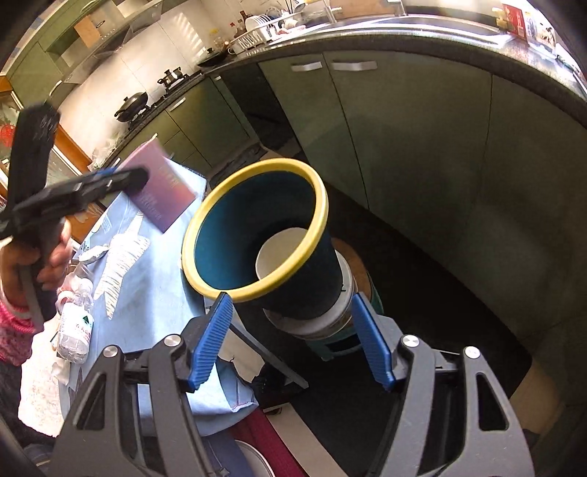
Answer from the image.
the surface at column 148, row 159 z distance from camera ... 158 millimetres
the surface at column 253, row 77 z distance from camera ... 779 millimetres
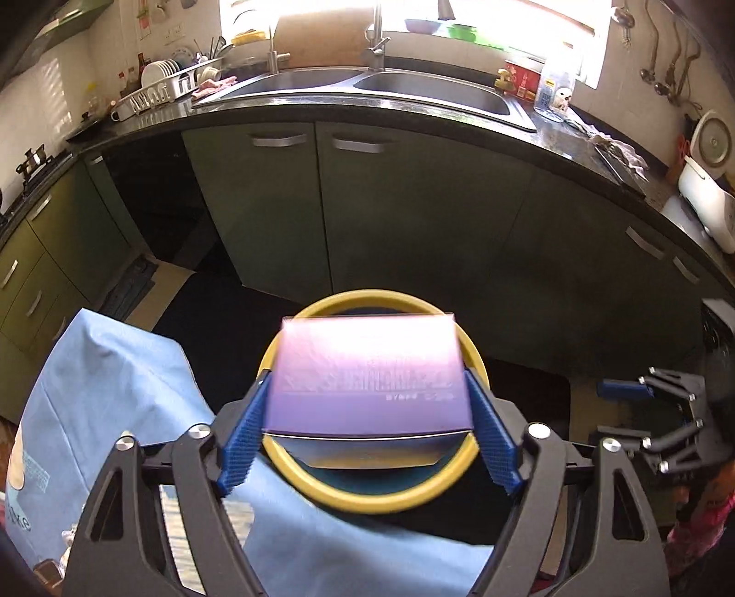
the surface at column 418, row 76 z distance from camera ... 588 millimetres
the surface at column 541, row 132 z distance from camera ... 382 millimetres
